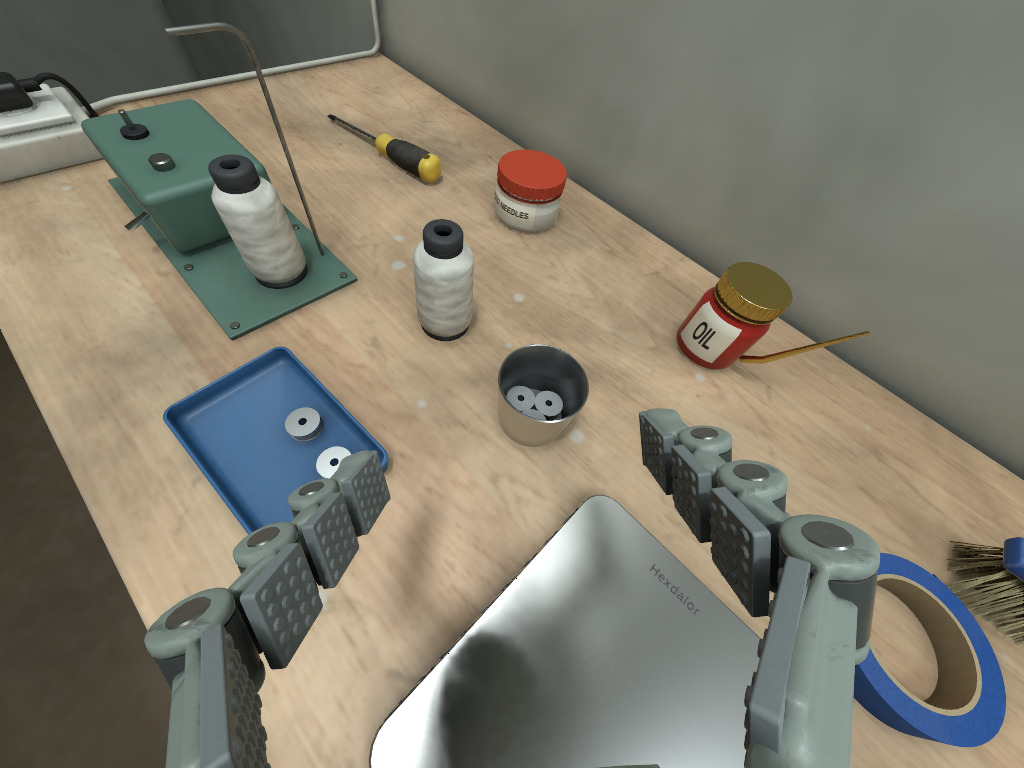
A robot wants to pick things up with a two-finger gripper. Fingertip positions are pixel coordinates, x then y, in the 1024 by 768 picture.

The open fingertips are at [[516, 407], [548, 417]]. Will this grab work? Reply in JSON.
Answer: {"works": false, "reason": "too_narrow"}

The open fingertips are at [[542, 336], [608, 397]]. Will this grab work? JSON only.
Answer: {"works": false, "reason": "slips"}

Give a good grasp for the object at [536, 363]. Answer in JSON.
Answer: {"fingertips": [[484, 397], [578, 432]]}

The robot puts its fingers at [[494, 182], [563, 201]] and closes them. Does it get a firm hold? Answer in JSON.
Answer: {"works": true}

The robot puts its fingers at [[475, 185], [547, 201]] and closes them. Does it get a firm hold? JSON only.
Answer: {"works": false, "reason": "finger_hits_object"}

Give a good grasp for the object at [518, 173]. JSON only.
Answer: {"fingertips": [[492, 185], [563, 199]]}

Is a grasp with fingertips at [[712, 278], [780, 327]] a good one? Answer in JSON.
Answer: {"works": true}

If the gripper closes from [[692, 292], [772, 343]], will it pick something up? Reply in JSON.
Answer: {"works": true}

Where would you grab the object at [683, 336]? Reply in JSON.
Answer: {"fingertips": [[712, 277], [761, 344]]}

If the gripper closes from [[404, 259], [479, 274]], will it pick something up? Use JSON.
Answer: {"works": true}

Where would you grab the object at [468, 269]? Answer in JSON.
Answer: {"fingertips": [[409, 277], [477, 255]]}

